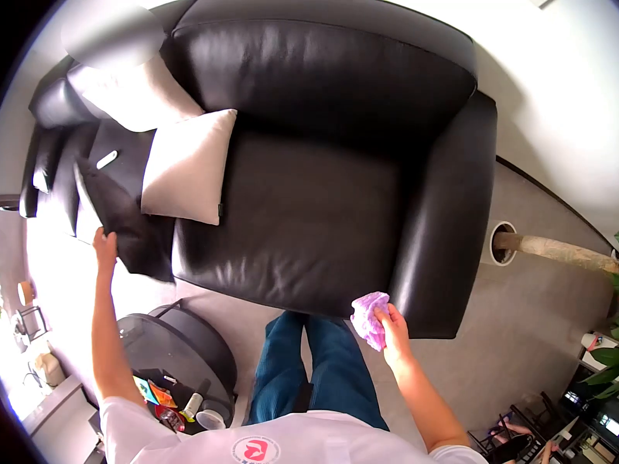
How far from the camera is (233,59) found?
525 mm

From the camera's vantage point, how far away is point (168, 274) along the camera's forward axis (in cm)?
82.2

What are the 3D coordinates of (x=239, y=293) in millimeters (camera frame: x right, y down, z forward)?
(-271, 232, 864)

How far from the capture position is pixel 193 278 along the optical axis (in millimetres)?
899

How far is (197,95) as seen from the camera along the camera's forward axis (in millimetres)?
705

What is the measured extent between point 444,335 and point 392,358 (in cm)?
50.5

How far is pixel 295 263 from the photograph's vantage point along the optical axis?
0.837 metres

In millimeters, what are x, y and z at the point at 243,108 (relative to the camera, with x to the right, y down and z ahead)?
(-243, -436, 740)

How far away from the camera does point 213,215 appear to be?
76.5 centimetres

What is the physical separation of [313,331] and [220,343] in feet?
2.247

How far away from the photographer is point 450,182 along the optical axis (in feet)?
2.054

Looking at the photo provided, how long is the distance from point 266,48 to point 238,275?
2.466 ft

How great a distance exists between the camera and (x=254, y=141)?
825 millimetres

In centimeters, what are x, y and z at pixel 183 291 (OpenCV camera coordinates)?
(-81.7, 36.2, 133.8)

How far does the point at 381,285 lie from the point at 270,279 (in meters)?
0.416

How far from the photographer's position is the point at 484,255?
3.331ft

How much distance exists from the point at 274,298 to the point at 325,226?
325 millimetres
